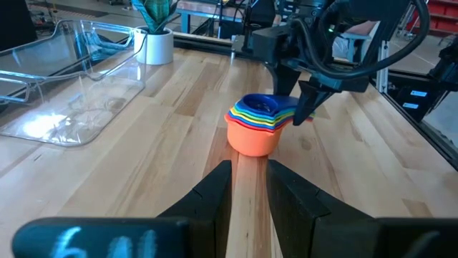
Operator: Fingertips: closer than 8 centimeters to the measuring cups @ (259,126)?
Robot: no
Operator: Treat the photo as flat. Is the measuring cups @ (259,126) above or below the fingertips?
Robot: above
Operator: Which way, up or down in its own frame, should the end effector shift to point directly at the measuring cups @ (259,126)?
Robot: down
